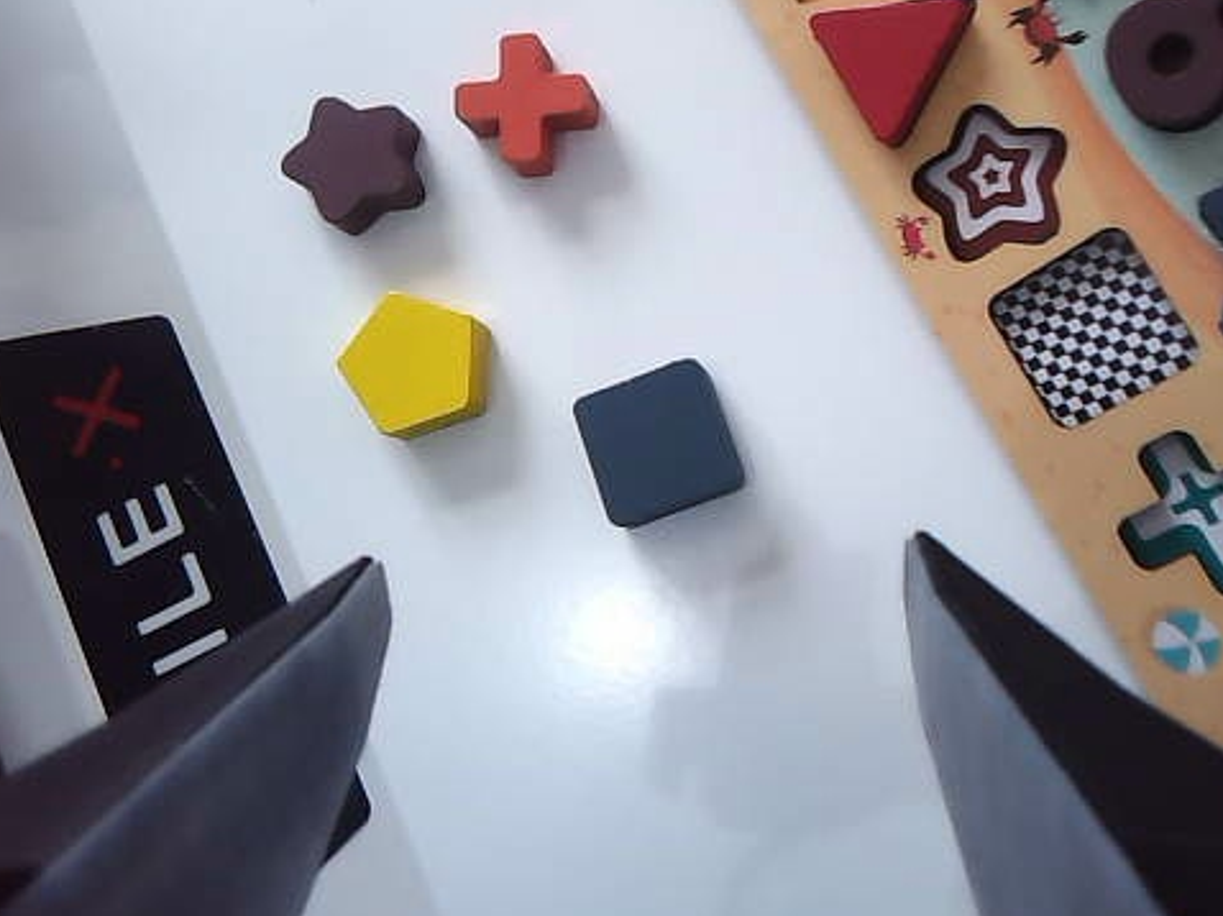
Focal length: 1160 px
1. Splitting the image down the middle, would the left piece hold more or less of the yellow pentagon than the right piece?
More.
2. Is the yellow pentagon closer to the image's left edge than to its right edge?
Yes.
